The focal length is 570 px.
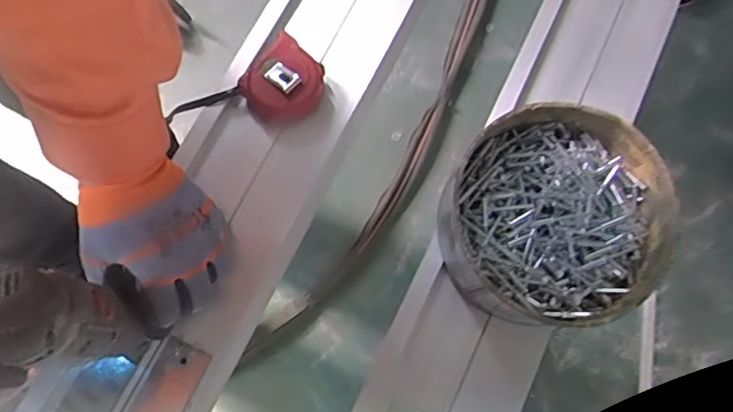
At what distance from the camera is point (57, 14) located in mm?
272

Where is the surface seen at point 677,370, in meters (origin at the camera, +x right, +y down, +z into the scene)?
(0.578, 0.306, 1.052)

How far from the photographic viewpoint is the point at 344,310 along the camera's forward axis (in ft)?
3.461

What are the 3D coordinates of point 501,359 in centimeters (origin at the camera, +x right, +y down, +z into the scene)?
(11.2, 12.8, 47.2)

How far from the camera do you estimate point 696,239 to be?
1.241m

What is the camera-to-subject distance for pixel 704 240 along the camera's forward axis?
3.978ft

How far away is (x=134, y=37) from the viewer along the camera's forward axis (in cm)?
29.7

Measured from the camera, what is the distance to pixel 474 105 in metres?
1.129

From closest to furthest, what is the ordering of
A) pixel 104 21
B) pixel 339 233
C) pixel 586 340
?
1. pixel 104 21
2. pixel 586 340
3. pixel 339 233

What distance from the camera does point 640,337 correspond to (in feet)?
3.459

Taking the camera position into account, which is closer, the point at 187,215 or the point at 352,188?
the point at 187,215

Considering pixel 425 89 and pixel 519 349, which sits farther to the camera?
pixel 425 89

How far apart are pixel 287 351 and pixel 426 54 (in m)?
0.678

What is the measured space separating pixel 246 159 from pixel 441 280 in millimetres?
208

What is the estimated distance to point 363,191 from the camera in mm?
1140

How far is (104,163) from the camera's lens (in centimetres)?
39.9

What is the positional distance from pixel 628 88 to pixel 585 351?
55.6cm

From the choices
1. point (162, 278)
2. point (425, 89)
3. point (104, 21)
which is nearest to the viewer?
point (104, 21)

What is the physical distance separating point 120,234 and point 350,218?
0.721 meters

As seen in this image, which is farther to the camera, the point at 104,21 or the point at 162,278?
the point at 162,278

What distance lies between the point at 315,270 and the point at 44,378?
25.05 inches

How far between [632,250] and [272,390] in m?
0.739

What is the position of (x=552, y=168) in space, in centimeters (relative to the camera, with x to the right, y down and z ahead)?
(15.2, -3.1, 46.1)
